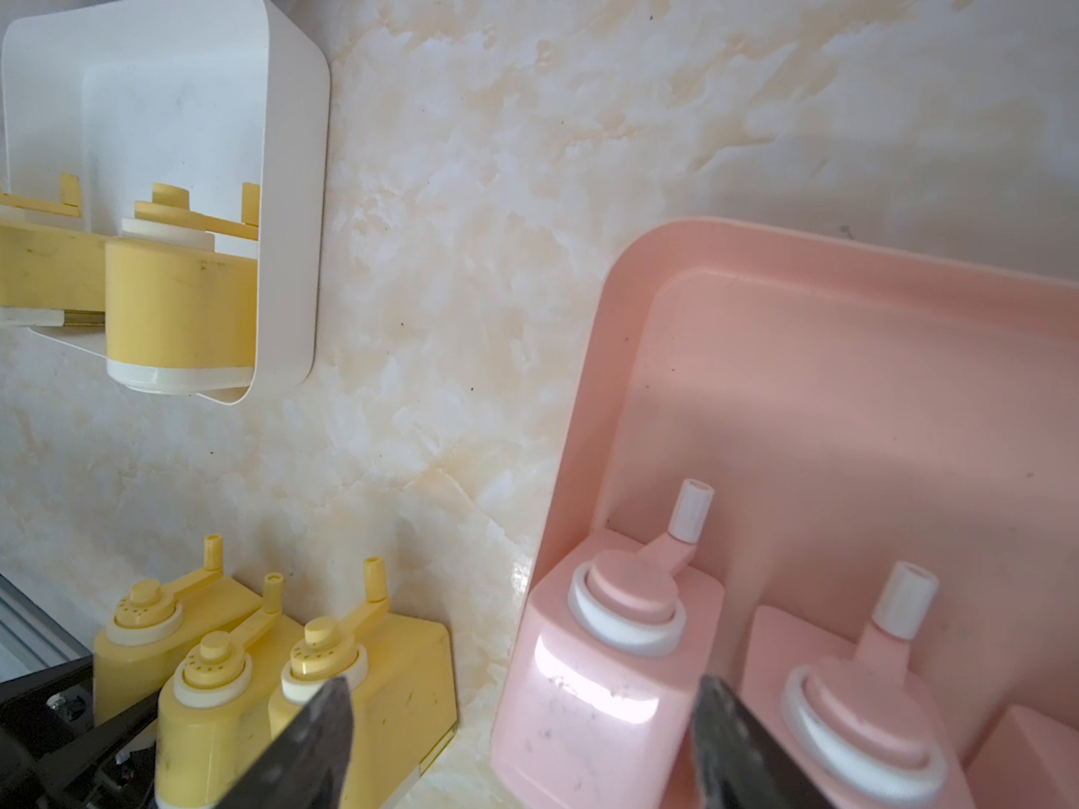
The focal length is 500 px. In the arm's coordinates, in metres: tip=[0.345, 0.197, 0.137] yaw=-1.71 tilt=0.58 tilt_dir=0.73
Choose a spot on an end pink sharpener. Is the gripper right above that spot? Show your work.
End pink sharpener: at (620, 615)
Going straight down, the gripper lands at: (608, 601)
Gap right in the picture ≈ 0.004 m
Gap up in the picture ≈ -0.004 m
Picture right, in the arm's axes = (cos(yaw), sin(yaw)) = (cos(-1.71), sin(-1.71)) = (-0.139, -0.990)
Picture up, in the arm's axes = (-sin(yaw), cos(yaw)) = (0.990, -0.139)
Move = gap right × picture right + gap up × picture up = 0.004 × (-0.139, -0.990) + (-0.004) × (0.990, -0.139) = (-0.005, -0.003) m
New position = tip + move = (0.345, 0.197) + (-0.005, -0.003) = (0.340, 0.194) m
Distance to move = √((-0.005)² + (-0.003)²) = 0.006 m
Lined up (within 0.02 m)? 0.006 < 0.02, so yes
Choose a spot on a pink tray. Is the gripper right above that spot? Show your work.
Pink tray: at (992, 426)
Going straight down, the gripper lands at: (608, 601)
Gap right in the picture ≈ 0.099 m
Gap up in the picture ≈ 0.045 m
Picture right, in the arm's axes = (cos(yaw), sin(yaw)) = (cos(-1.71), sin(-1.71)) = (-0.139, -0.990)
Picture up, in the arm's axes = (-sin(yaw), cos(yaw)) = (0.990, -0.139)
Move = gap right × picture right + gap up × picture up = 0.099 × (-0.139, -0.990) + 0.045 × (0.990, -0.139) = (0.031, -0.104) m
New position = tip + move = (0.345, 0.197) + (0.031, -0.104) = (0.376, 0.093) m
Distance to move = √(0.031² + (-0.104)²) = 0.109 m
Lined up (within 0.02 m)? 0.109 ≥ 0.02, so no
